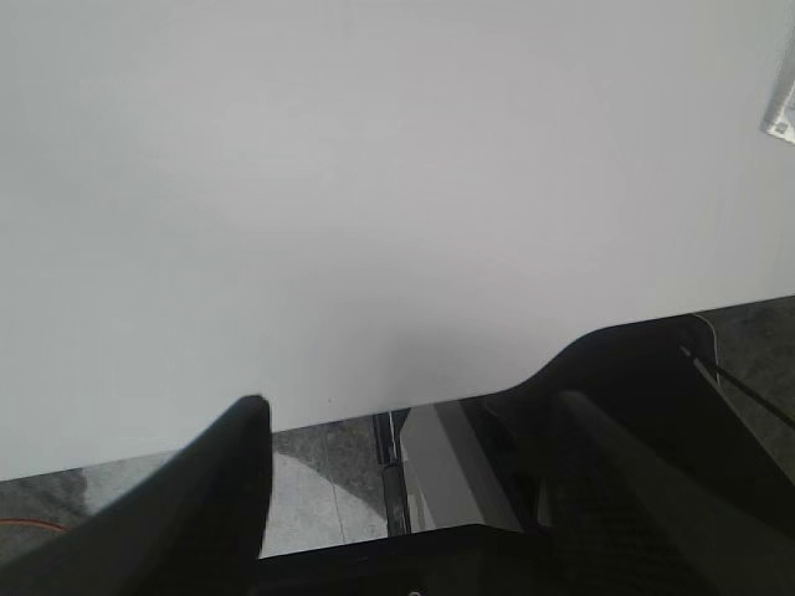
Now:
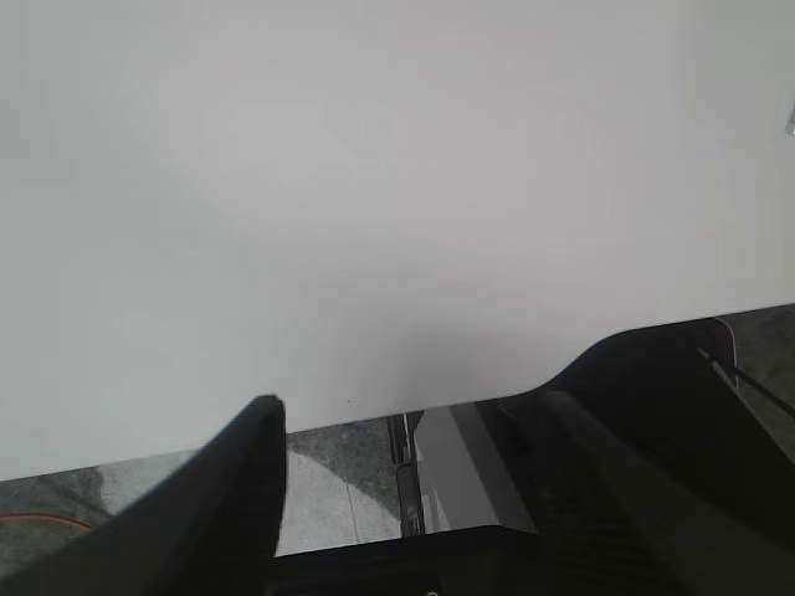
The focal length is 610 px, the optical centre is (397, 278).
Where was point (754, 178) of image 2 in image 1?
[734, 176]
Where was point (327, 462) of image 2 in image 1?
[312, 463]
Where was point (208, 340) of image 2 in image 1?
[190, 341]
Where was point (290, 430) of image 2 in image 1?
[275, 429]
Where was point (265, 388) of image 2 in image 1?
[250, 388]
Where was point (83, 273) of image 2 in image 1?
[63, 273]
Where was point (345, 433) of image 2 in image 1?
[331, 434]
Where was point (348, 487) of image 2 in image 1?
[334, 488]
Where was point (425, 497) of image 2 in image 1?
[411, 496]
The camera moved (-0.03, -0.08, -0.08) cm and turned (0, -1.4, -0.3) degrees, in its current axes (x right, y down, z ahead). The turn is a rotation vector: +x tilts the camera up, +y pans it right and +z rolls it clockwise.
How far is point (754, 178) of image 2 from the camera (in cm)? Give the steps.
In image 1: (734, 176)
Lens distortion: small
Without the rotation = (734, 176) rotated by (0, 1.4, 0.3) degrees = (754, 176)
Parallax in y = 176 - 178 = -2 px, too small to triangulate
Estimated depth ≈ 31.6 cm
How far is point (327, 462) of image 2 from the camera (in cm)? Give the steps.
In image 1: (312, 463)
Lens distortion: small
Without the rotation = (312, 463) rotated by (0, 1.4, 0.3) degrees = (326, 462)
Parallax in x = 326 - 327 = -1 px, too small to triangulate
Estimated depth ≈ 105.5 cm
